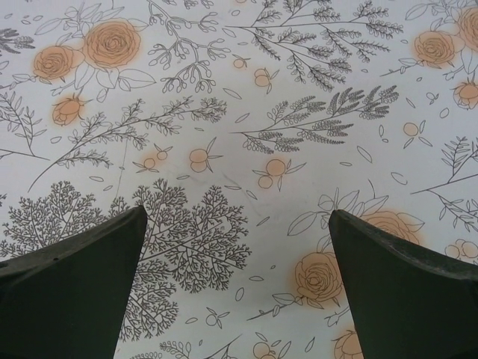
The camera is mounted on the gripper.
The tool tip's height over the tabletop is 0.023m.
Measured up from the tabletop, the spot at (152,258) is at 0.000m.
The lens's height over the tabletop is 0.172m.
